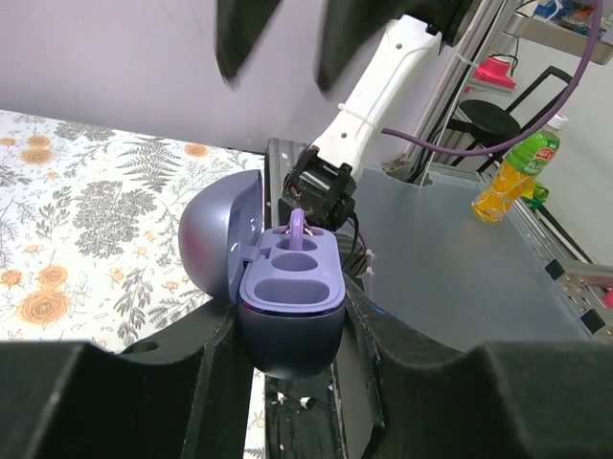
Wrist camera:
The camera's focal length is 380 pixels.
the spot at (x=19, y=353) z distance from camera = 3.4 centimeters
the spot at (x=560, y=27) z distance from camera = 60.0 centimeters
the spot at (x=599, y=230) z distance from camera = 206.9 centimeters
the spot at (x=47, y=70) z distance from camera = 61.7 centimeters
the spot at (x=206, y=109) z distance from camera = 68.9 centimeters
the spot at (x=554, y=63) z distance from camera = 183.2 centimeters
